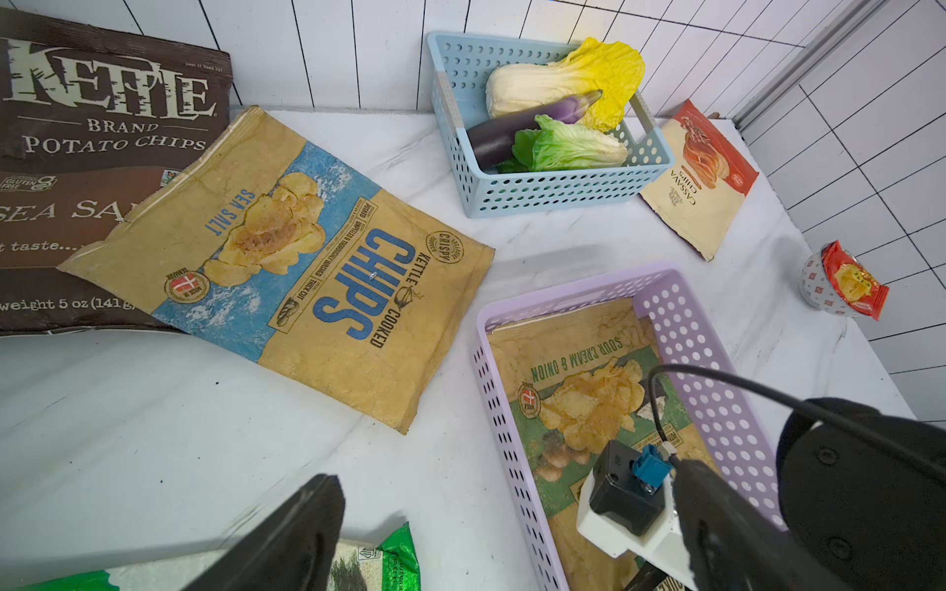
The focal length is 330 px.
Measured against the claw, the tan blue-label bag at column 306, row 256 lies left.
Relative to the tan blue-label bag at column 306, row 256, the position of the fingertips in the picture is lower.
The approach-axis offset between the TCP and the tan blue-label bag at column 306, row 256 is 23.7 centimetres.
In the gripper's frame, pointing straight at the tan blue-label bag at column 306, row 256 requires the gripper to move down.
